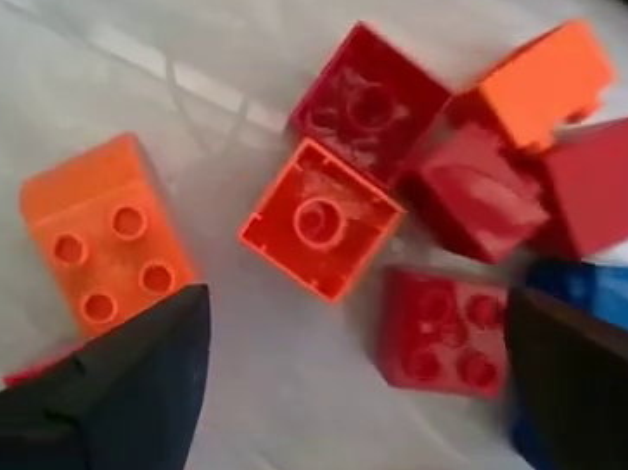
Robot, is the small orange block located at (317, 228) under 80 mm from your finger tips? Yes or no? yes
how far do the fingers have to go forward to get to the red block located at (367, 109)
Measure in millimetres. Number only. 53
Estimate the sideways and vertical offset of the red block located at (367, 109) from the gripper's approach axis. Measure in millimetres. right by 6; up by 31
